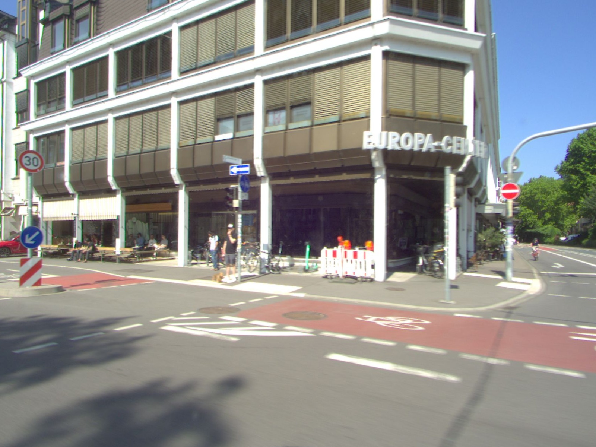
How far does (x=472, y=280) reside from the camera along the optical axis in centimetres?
1352

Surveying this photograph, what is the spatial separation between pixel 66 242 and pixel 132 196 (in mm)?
6283

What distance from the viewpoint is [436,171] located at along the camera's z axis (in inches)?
525

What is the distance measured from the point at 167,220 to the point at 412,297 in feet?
52.8

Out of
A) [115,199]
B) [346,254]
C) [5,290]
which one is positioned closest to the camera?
[5,290]

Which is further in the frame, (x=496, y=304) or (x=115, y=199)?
(x=115, y=199)

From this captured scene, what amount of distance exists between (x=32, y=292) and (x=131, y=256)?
9190 mm

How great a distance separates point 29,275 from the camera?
9.66 m

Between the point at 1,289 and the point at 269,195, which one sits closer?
the point at 1,289

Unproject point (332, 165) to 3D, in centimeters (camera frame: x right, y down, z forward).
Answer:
(122, -197, 1301)

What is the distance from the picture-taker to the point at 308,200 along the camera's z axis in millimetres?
16696

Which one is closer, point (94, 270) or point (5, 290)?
point (5, 290)

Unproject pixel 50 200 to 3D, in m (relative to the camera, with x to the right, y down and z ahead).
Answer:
(-15.53, -1.38, 22.70)

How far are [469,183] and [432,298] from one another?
871 cm

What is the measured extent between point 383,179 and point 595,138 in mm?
84848

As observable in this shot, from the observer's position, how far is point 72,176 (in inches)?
806

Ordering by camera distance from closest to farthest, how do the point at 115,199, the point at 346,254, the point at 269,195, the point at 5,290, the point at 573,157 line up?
the point at 5,290 → the point at 346,254 → the point at 269,195 → the point at 115,199 → the point at 573,157

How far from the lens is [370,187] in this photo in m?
15.9

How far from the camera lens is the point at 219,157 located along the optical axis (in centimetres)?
1520

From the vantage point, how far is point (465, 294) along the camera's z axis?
10.2 meters

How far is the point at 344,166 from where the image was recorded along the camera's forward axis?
13.0m

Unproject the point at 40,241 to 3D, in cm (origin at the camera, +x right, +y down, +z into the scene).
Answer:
(-710, 47, 990)

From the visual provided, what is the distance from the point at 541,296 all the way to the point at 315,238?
10127 millimetres
